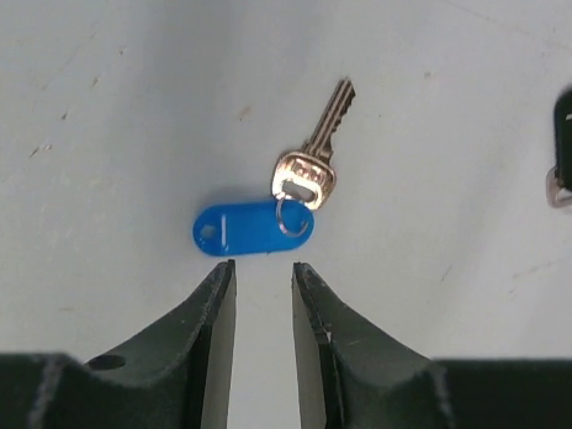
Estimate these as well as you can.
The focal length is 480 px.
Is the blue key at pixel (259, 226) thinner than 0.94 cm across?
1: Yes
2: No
2: No
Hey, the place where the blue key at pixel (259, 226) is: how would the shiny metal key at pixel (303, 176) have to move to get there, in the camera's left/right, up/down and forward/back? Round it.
2 cm to the left, 2 cm down, 1 cm back.
